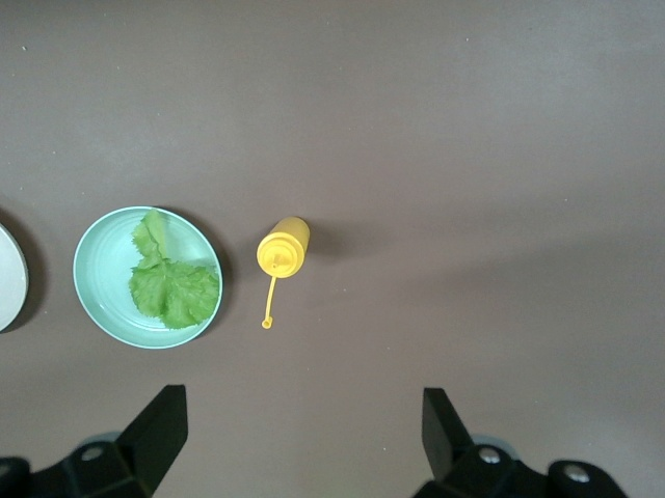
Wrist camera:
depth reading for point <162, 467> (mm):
129
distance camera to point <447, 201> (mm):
535
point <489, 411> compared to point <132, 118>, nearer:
point <132, 118>
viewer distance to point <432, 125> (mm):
514
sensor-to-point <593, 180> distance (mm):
528
